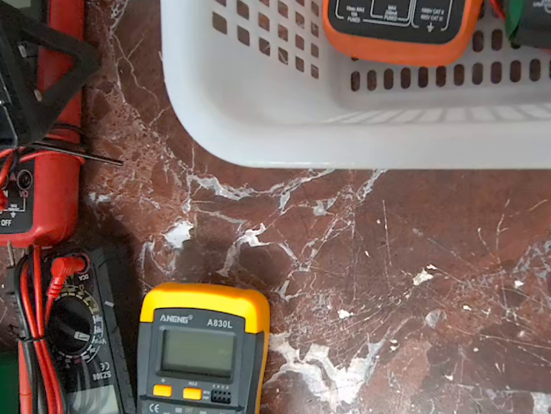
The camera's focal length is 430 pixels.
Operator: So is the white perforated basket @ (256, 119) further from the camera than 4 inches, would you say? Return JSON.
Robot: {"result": true}
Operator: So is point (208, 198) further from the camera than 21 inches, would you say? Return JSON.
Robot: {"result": false}
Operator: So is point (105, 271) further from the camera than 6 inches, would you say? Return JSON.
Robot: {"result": true}
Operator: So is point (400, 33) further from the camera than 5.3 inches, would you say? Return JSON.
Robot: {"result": true}
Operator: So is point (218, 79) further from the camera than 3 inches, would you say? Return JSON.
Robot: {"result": true}
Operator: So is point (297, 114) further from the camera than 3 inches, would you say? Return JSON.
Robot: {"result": true}
